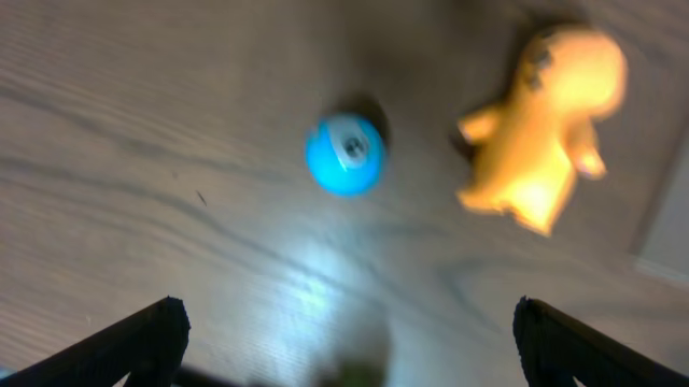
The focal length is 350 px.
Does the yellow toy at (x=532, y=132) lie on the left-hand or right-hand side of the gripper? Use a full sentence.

To reach the yellow toy at (x=532, y=132), the hand has to go right.

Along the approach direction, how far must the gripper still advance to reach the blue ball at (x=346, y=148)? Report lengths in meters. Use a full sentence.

The gripper's remaining advance to be level with the blue ball at (x=346, y=148) is 0.155 m.

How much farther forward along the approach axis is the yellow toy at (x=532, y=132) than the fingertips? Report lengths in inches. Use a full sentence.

Ignoring sideways offset, the yellow toy at (x=532, y=132) is ahead of the fingertips along the tool axis by 6.1 in.

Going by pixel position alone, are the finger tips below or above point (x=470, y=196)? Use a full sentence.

The finger tips appear below point (x=470, y=196) in the photo.

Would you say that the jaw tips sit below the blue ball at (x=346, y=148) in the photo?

Yes.

